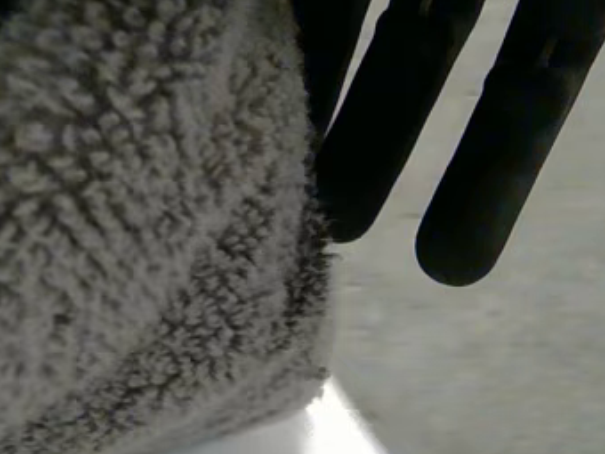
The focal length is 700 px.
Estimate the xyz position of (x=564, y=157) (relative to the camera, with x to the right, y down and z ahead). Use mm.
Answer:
(204, -54, 571)

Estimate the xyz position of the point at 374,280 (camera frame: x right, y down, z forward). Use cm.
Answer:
(5.5, 4.2, 55.4)

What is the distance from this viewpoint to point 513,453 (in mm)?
632

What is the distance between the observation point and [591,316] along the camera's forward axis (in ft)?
2.022

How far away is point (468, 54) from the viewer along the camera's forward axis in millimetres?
528

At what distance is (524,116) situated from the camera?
0.126 meters

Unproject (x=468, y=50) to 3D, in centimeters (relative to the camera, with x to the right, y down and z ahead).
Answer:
(12.0, -12.8, 52.8)

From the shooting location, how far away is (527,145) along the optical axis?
0.415 feet

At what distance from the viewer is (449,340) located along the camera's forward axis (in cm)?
58.6

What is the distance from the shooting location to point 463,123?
0.539 meters

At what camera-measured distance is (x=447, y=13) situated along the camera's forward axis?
0.457 ft

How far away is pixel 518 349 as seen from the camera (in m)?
0.605
